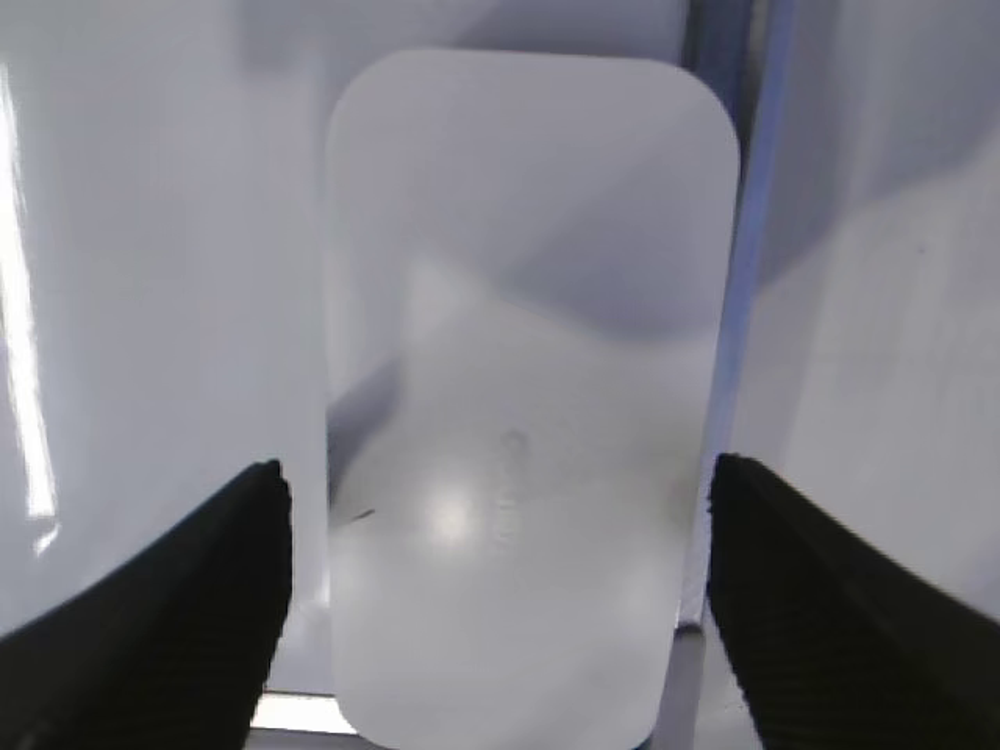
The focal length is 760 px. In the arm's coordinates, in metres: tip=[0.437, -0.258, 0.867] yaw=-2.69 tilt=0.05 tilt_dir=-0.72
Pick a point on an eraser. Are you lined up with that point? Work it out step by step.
Eraser: at (524, 391)
Where the gripper would land: (496, 480)
Error right in the image ≈ 0.004 m
Error up in the image ≈ 0.016 m
Image right, in the arm's axes = (cos(yaw), sin(yaw)) = (cos(-2.69), sin(-2.69)) = (-0.900, -0.436)
Image up, in the arm's axes = (-sin(yaw), cos(yaw)) = (0.436, -0.900)
Move = error right * image right + error up * image up = 0.004 * (-0.900, -0.436) + 0.016 * (0.436, -0.900) = (0.003, -0.016) m
New position = tip + move = (0.437, -0.258) + (0.003, -0.016) = (0.440, -0.274) m
Distance to move = sqrt(0.003^2 + (-0.016)^2) = 0.016 m
Lined up (within 0.02 m)? 0.016 < 0.02, so yes
